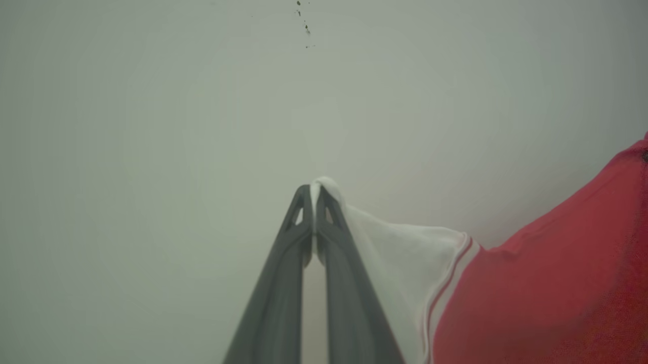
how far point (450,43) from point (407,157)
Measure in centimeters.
16.8 centimetres.

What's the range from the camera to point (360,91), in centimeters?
33.3 centimetres.

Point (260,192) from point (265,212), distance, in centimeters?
2.8 centimetres.

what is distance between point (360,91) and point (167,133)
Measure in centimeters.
26.0 centimetres.

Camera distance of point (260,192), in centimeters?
31.3 centimetres.

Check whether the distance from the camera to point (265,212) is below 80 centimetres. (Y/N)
Y.

